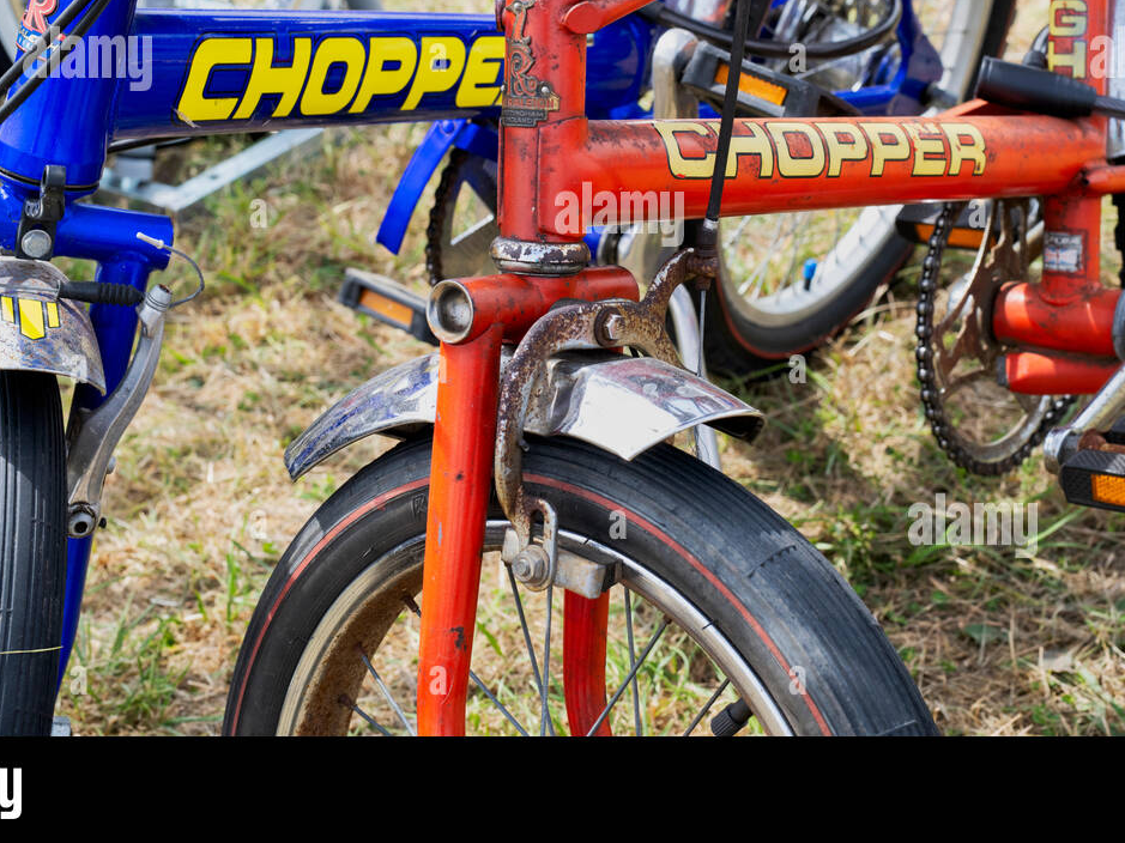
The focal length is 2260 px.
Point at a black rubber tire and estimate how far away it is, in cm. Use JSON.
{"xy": [660, 535], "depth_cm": 122.1}
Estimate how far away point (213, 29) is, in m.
1.470
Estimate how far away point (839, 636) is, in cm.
119.9
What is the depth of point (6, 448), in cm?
134.3
